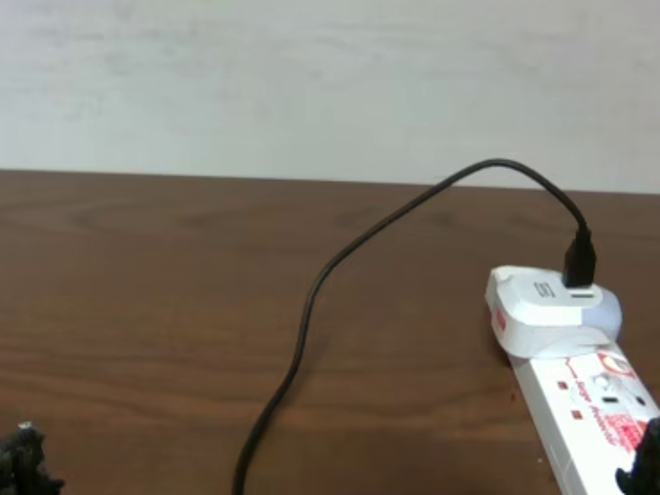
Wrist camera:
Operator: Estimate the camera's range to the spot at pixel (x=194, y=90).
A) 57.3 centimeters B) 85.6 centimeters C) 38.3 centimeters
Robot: A
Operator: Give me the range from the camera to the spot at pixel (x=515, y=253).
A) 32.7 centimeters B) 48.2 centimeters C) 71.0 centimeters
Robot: B
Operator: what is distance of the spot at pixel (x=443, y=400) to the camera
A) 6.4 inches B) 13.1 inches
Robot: B
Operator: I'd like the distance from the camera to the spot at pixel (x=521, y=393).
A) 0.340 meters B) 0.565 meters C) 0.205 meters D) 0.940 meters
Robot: A
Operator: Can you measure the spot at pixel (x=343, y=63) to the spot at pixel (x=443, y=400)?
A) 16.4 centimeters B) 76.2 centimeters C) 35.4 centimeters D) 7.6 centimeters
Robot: C
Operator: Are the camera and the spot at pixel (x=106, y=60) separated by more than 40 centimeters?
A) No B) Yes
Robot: B
